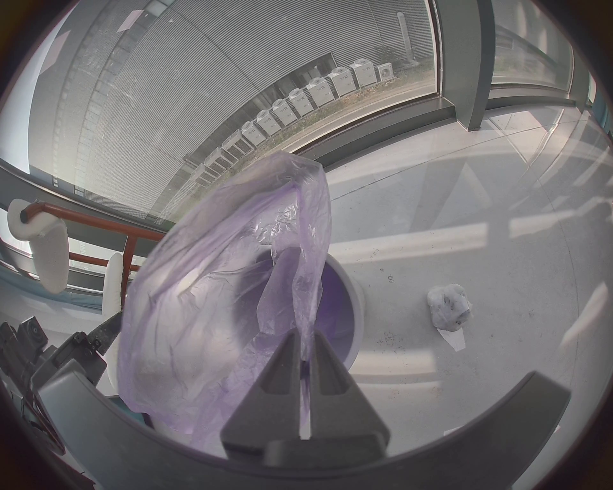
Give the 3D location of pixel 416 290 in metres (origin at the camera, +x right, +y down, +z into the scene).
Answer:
(0.262, 0.107, 0.336)

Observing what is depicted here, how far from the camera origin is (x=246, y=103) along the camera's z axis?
35.6 centimetres

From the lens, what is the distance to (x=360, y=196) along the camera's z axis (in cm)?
45.8

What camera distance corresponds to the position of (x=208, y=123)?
0.376 m

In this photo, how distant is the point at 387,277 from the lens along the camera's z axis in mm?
377

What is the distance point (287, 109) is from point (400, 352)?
2.322ft

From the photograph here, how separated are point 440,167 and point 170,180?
0.907 metres

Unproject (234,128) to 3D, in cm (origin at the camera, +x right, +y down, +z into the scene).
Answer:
(-21.2, -35.1, 41.7)

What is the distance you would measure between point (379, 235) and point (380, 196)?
0.368 feet

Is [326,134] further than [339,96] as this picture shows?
Yes

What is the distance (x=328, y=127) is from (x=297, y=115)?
113 mm

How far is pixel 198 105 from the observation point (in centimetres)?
31.6

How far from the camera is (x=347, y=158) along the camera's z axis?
508 mm

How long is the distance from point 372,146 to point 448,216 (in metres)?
0.322

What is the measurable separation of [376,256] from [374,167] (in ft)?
0.889

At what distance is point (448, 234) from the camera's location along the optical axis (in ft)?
1.068

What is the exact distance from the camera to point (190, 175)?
521 mm

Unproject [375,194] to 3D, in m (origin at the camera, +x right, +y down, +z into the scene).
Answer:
(0.200, -0.141, 0.439)

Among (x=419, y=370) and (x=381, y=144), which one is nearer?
(x=419, y=370)

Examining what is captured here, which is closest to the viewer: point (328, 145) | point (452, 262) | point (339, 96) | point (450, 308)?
point (450, 308)

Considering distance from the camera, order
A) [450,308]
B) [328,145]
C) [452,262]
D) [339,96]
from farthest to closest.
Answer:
[328,145]
[339,96]
[452,262]
[450,308]

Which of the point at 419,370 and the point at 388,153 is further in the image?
the point at 388,153

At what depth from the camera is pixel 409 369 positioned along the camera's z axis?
0.951 feet
